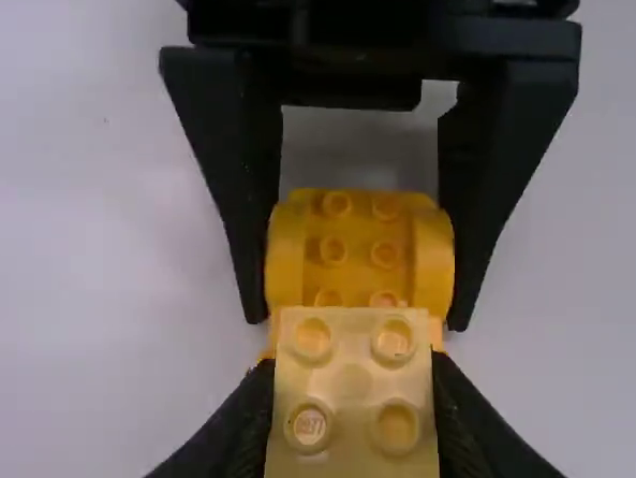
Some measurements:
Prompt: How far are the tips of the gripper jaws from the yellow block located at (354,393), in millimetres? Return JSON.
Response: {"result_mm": 14}

